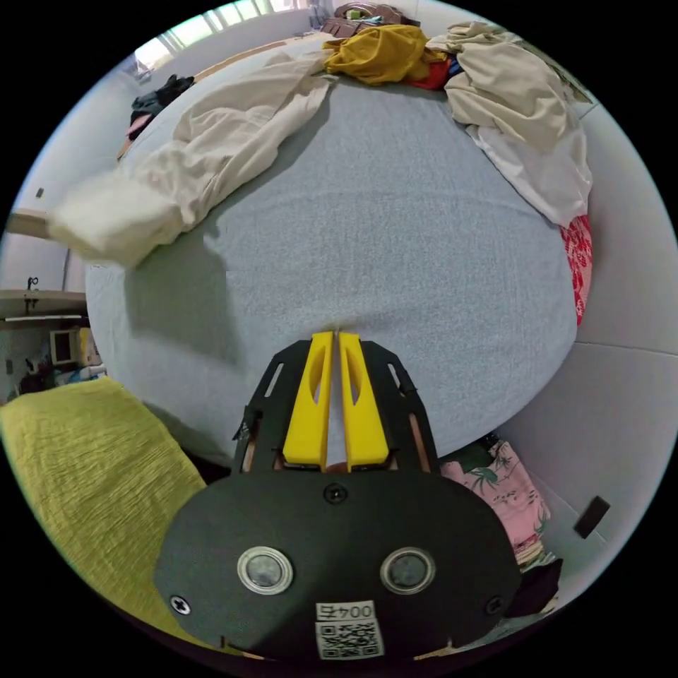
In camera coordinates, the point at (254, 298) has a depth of 19 centimetres.
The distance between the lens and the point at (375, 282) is 19 centimetres.
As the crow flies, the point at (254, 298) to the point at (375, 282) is 13 centimetres.
